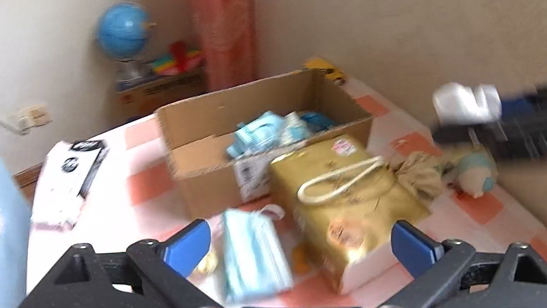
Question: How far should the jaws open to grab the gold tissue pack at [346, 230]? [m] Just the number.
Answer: 0.099

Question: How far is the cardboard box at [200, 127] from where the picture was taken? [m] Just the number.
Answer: 0.392

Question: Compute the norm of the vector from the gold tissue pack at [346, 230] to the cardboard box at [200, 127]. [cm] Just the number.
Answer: 24.9

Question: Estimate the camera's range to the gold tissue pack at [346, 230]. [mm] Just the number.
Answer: 233

